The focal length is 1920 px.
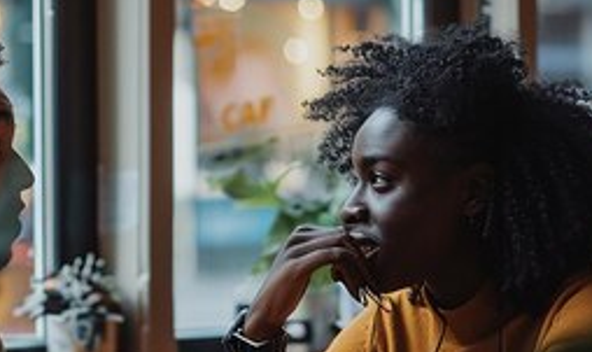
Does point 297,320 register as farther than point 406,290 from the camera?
Yes

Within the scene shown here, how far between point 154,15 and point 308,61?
0.74 metres

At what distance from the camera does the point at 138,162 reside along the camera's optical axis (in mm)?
4738

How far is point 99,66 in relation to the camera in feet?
16.0

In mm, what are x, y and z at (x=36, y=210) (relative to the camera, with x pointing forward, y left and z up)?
(4802, 652, -87)

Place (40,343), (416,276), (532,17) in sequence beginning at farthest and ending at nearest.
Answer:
(532,17)
(40,343)
(416,276)

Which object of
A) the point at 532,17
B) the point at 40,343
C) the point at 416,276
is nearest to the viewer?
the point at 416,276

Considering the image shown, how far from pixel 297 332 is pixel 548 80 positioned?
2229 millimetres

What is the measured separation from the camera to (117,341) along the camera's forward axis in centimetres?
474

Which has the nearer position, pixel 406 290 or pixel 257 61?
pixel 406 290

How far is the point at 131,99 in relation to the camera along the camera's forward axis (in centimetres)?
476

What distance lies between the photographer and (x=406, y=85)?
2.63 metres

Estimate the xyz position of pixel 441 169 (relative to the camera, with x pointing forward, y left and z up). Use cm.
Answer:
(259, -19, 1)

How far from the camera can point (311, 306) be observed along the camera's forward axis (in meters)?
5.02

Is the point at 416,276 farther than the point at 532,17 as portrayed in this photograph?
No

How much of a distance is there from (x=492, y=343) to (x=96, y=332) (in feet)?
6.92

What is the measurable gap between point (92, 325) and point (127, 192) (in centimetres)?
41

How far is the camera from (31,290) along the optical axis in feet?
15.5

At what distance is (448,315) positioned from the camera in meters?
2.56

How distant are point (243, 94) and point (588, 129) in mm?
2631

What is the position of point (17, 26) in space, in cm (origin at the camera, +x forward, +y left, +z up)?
(481, 70, 37)

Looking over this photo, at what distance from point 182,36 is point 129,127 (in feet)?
1.31

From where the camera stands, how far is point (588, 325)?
2.43 metres
